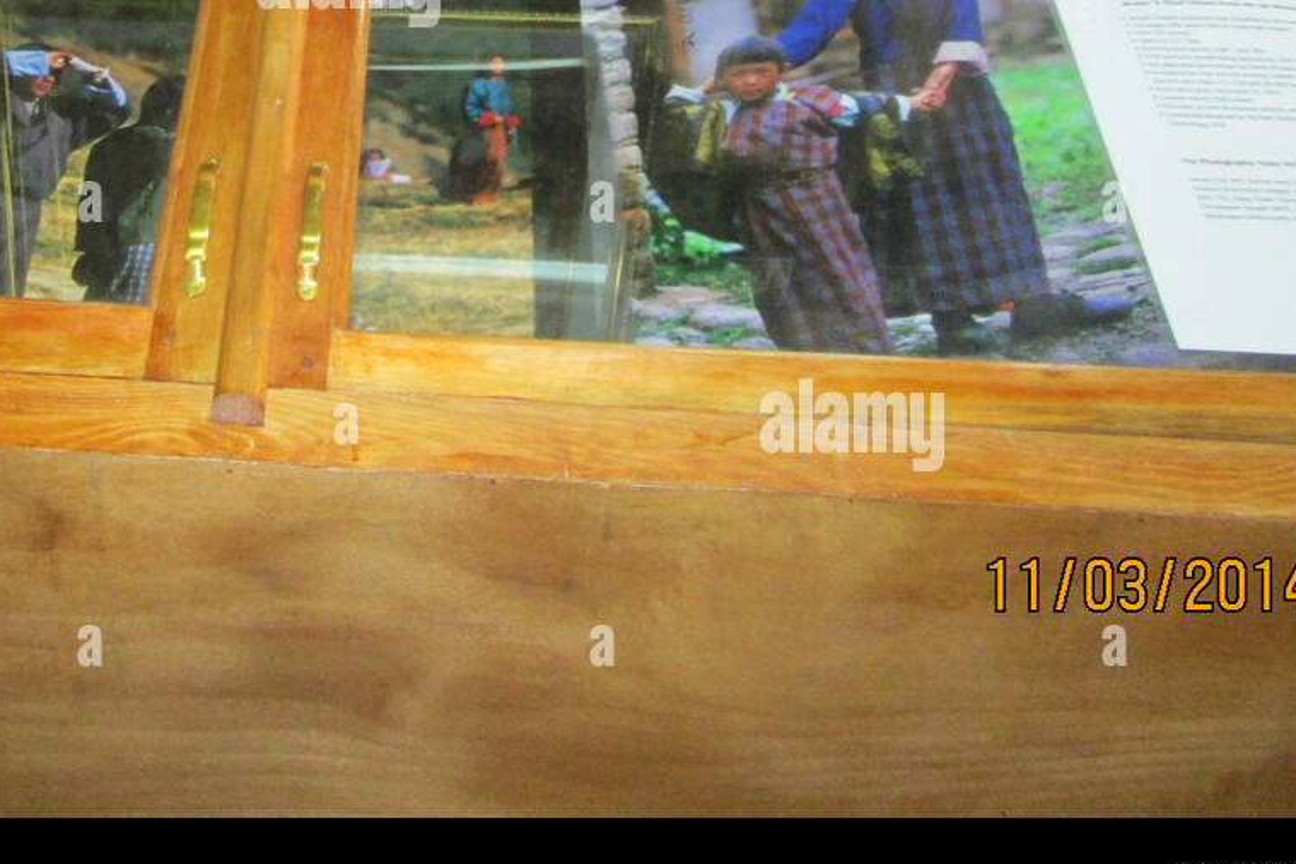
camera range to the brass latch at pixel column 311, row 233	1190 millimetres
